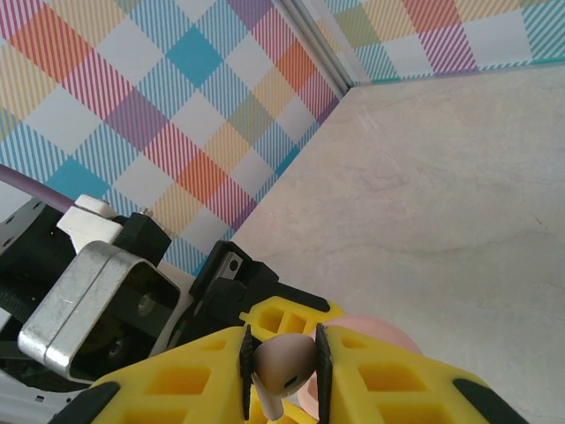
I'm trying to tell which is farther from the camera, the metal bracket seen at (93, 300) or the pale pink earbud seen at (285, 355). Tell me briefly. The metal bracket is more distant.
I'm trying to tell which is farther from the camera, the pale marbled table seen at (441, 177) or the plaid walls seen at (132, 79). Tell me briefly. The plaid walls is more distant.
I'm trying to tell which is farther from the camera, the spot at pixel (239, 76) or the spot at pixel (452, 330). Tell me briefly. The spot at pixel (239, 76) is more distant.
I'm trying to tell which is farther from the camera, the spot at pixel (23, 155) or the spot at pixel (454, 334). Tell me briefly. The spot at pixel (23, 155) is more distant.
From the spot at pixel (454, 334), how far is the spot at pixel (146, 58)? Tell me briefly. Estimated: 26.4 in.
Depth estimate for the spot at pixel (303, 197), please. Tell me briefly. Around 27.1 in.
